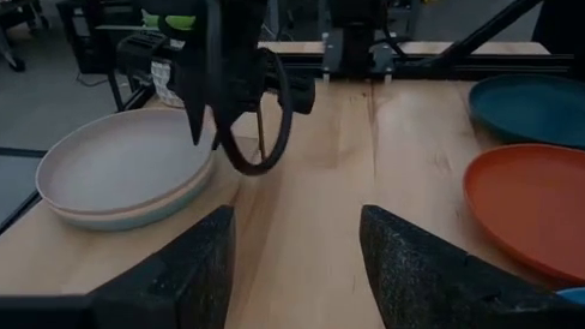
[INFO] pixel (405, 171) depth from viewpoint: 48.3 centimeters.
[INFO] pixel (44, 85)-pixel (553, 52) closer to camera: Pixel (553, 52).
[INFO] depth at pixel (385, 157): 50.5 centimeters.
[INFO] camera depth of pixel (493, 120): 56.1 centimeters.
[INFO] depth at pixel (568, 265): 35.4 centimeters.
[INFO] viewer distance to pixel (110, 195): 38.3 centimeters.
